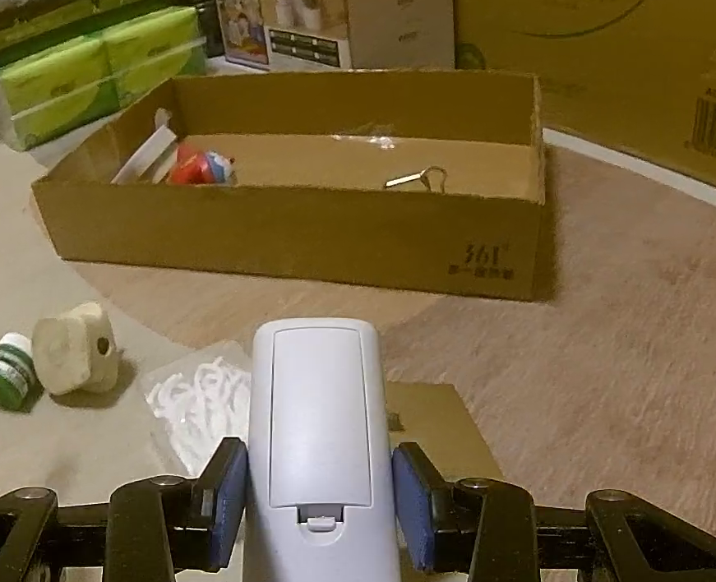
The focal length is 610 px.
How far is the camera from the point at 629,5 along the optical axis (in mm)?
416

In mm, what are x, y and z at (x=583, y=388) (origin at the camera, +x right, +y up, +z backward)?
(113, -48, -291)

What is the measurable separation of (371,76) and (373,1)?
0.066 meters

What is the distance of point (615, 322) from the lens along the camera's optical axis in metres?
0.326

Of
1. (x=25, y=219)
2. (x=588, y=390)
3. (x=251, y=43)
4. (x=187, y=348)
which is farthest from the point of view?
(x=251, y=43)

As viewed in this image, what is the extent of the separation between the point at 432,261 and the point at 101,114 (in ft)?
1.665

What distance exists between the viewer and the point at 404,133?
1.712 ft

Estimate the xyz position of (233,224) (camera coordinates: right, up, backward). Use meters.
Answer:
(-0.073, 0.040, -0.359)

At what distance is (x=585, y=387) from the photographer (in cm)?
29.0

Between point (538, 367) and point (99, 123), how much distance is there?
0.573 metres

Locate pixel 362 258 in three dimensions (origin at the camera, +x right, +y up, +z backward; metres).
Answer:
(0.003, 0.019, -0.353)

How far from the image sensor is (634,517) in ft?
0.264

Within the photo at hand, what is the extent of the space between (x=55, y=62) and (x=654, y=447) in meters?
0.669

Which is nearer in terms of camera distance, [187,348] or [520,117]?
[187,348]

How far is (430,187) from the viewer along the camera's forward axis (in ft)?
1.509

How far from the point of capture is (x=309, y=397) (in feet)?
0.468

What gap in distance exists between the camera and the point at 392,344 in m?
0.327

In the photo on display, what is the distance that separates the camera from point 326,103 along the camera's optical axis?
521 mm

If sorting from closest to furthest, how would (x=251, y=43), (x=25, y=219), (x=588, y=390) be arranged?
1. (x=588, y=390)
2. (x=25, y=219)
3. (x=251, y=43)

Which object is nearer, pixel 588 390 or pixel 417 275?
pixel 588 390

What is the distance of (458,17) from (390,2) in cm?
9.1

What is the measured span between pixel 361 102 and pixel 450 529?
46.7 cm

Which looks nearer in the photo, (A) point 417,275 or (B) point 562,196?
(A) point 417,275
